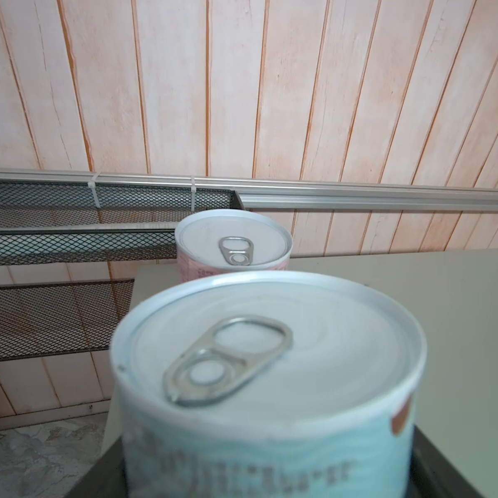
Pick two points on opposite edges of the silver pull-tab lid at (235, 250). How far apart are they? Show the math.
Real size ≈ 1.9 cm
Edges: (220, 250), (252, 250)
Apparent size = 252 - 220 = 32 px
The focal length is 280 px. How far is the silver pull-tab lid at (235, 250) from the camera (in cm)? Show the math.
Distance from the camera = focal length × real size / apparent size = 280 × 1.9 / 32 = 16.6 cm
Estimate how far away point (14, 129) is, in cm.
29.6
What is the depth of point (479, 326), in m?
0.234
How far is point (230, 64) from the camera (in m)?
0.328
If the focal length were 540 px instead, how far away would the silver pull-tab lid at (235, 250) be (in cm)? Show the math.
Distance from the camera = focal length × real size / apparent size = 540 × 1.9 / 32 = 32.1 cm
